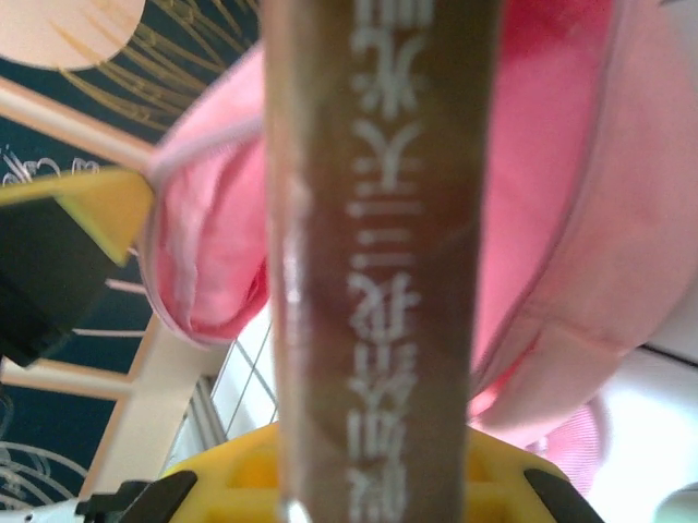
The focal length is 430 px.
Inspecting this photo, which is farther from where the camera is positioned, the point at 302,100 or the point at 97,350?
the point at 97,350

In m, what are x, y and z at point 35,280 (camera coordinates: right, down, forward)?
(-0.116, 0.005, 0.158)

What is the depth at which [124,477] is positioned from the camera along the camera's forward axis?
0.704m

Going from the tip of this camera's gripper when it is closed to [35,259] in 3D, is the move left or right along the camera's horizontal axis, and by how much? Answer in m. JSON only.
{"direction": "left", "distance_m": 0.117}

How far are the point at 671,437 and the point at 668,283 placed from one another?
0.232 ft

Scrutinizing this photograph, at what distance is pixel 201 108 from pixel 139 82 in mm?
508

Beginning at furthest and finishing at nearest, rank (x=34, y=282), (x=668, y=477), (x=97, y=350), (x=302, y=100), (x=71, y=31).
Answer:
1. (x=97, y=350)
2. (x=71, y=31)
3. (x=668, y=477)
4. (x=34, y=282)
5. (x=302, y=100)

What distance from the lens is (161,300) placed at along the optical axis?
205 mm

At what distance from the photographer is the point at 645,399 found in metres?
0.199

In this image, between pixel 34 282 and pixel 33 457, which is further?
pixel 33 457

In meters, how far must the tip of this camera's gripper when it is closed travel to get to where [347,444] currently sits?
0.040

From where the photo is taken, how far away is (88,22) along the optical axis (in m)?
0.561

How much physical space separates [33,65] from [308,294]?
684 mm

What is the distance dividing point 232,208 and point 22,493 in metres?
0.716

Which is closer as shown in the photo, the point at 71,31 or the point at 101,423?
the point at 71,31

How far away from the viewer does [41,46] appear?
0.545 m

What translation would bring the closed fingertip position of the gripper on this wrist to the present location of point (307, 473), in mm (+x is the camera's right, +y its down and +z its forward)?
(-8, -7, -37)

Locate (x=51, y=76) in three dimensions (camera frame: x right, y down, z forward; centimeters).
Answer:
(-38.6, -24.6, 55.5)

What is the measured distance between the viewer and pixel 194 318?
0.218m

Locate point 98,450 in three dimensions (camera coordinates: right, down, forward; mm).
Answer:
(-398, 294, 679)

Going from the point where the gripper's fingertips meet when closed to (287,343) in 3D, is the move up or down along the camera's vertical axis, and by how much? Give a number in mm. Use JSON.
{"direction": "up", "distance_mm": 24}

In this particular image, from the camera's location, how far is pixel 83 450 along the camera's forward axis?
0.668 meters

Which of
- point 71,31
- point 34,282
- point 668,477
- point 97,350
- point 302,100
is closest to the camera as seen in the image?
point 302,100

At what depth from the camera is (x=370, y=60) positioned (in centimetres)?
4.7

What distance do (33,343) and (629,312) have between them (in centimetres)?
26.8

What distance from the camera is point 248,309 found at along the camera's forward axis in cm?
23.7
